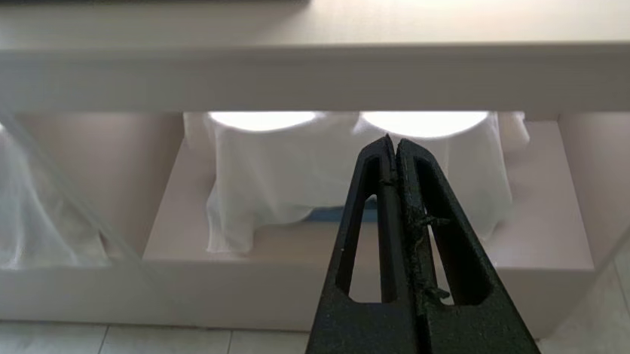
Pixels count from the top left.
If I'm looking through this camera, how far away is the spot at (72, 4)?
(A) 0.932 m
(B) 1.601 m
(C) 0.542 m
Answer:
C
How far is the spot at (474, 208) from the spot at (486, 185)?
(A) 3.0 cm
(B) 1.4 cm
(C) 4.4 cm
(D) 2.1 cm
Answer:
C
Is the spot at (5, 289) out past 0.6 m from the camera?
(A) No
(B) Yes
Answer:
B
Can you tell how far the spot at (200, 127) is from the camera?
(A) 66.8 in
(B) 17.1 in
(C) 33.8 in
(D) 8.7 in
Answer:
C
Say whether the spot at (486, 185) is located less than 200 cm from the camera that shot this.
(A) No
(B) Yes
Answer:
B
